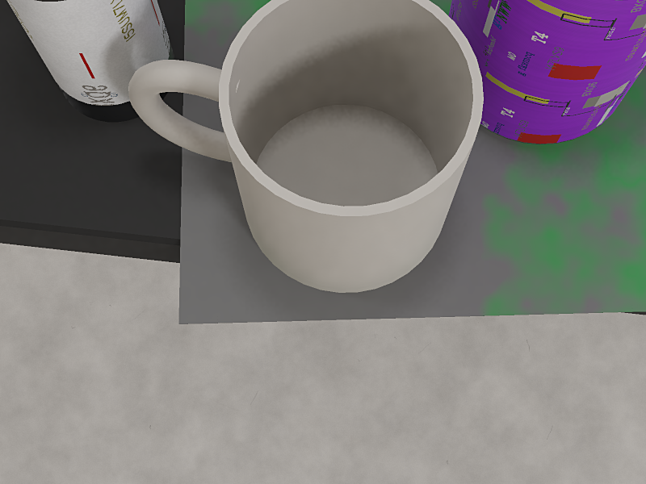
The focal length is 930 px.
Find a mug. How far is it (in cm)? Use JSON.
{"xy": [334, 131], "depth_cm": 35.9}
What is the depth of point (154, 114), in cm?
31.7
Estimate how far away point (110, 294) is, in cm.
119.8
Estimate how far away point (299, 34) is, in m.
0.304
